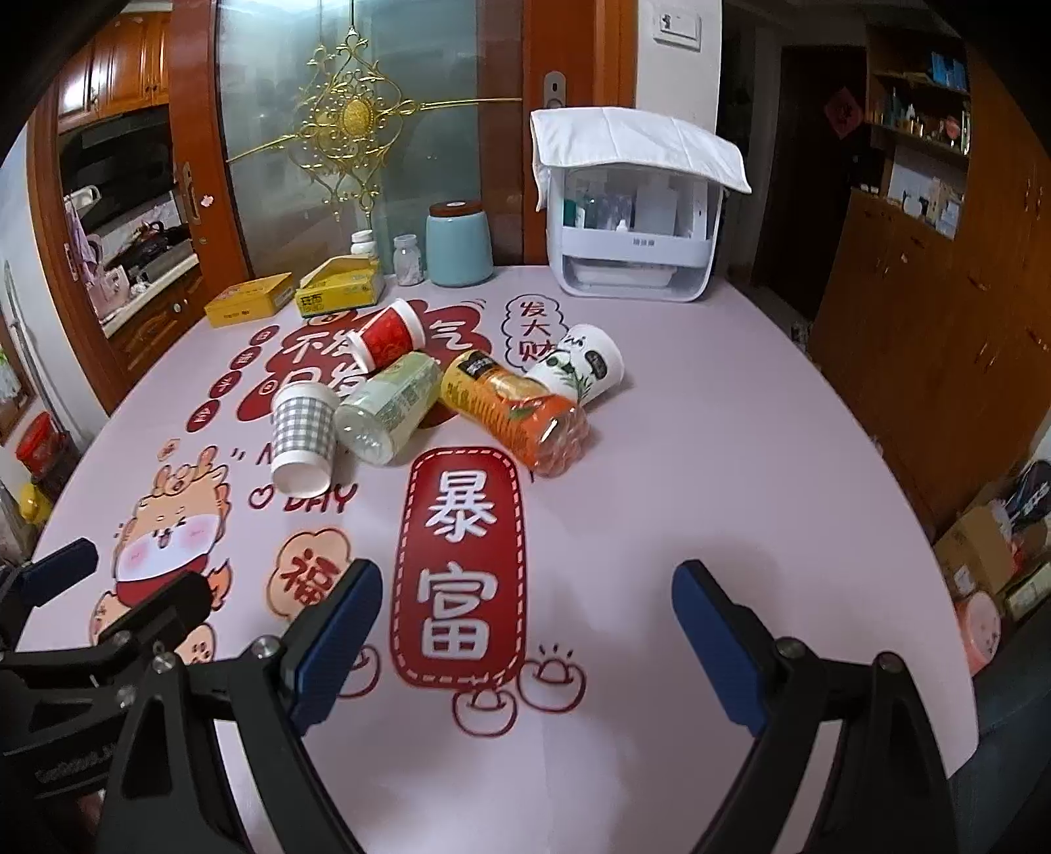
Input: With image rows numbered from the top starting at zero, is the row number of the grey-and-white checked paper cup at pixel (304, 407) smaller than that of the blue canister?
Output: no
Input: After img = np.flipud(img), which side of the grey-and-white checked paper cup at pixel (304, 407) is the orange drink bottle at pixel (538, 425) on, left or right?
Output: right
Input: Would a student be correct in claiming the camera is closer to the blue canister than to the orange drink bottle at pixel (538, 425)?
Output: no
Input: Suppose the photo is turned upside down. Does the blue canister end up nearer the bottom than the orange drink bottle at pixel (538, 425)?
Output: yes
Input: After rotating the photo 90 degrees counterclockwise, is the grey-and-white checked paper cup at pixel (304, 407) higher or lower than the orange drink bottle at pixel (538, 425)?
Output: lower
